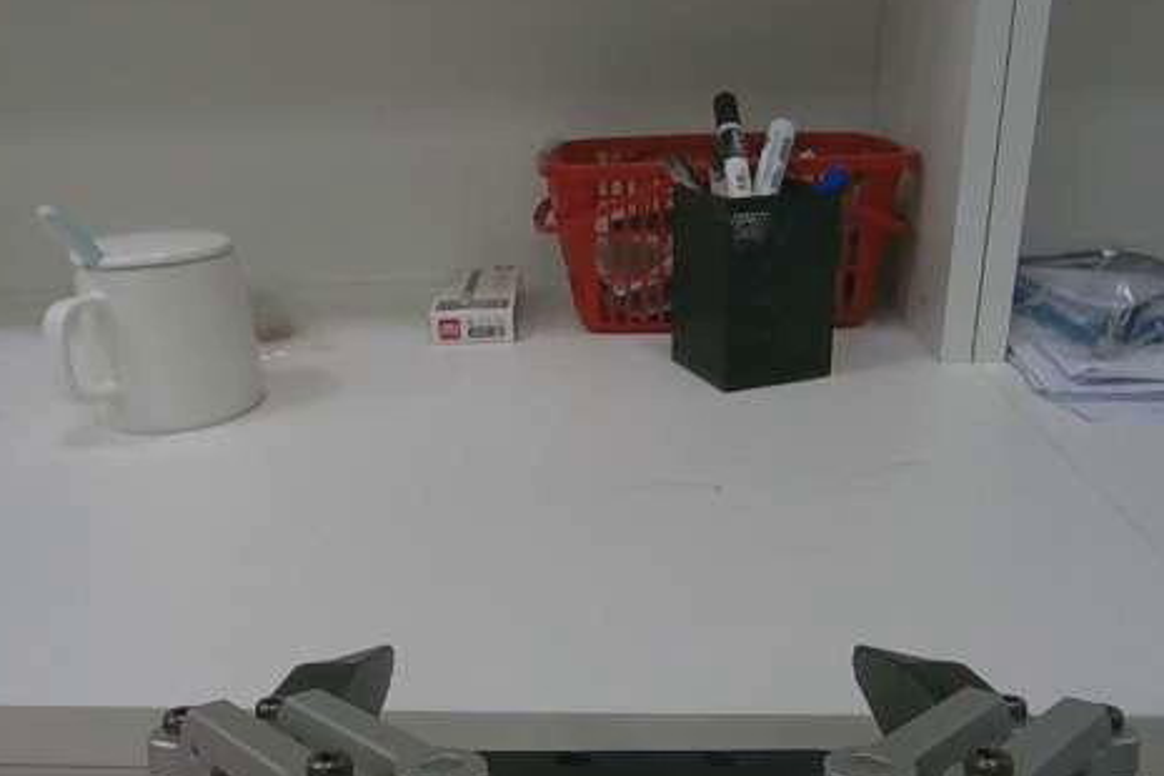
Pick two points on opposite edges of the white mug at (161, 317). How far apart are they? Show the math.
Real size: about 10.2 cm
Opposite edges: (45, 325), (250, 312)
Size in pixels = sqrt((250 - 45)^2 + (325 - 312)^2) = 205 px
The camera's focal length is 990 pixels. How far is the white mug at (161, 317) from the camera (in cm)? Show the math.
Distance = focal length * real size / size in pixels = 990 * 10.2 / 205 = 49.3 cm
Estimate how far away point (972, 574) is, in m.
0.36
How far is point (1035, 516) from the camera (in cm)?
40.6
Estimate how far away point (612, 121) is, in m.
0.78
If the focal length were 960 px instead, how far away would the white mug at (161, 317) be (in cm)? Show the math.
Distance = focal length * real size / size in pixels = 960 * 10.2 / 205 = 47.8 cm
